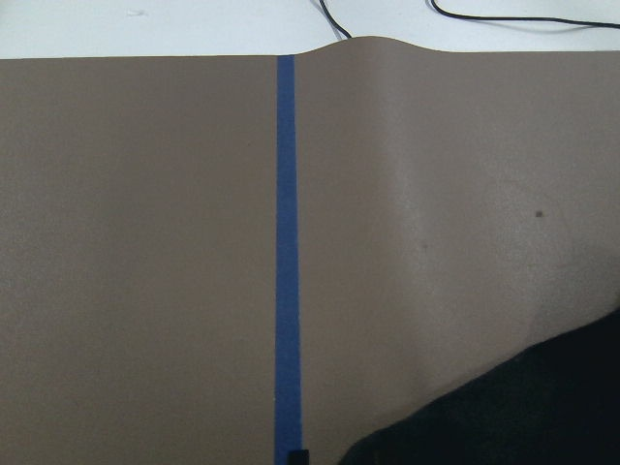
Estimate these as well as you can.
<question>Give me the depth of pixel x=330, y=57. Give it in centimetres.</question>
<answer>26.7</answer>
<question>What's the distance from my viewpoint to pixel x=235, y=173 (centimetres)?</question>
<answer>22.7</answer>
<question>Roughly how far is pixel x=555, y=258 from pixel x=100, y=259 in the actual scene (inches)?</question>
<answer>8.1</answer>
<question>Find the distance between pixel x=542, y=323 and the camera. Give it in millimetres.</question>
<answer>189</answer>
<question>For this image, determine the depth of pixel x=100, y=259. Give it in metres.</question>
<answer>0.203</answer>
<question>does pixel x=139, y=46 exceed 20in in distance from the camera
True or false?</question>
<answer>False.</answer>
